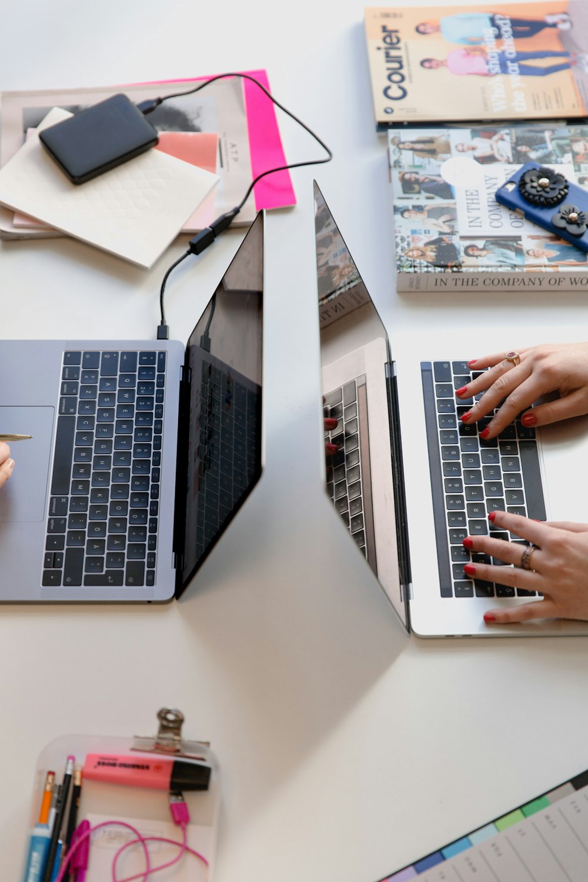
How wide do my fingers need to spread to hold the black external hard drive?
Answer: 0.078 m
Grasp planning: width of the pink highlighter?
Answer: 0.029 m
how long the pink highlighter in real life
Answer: 0.111 m
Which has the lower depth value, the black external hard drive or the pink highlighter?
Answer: the pink highlighter
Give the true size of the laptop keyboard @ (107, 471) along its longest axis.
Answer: 0.240 m
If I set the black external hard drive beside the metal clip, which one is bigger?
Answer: the black external hard drive
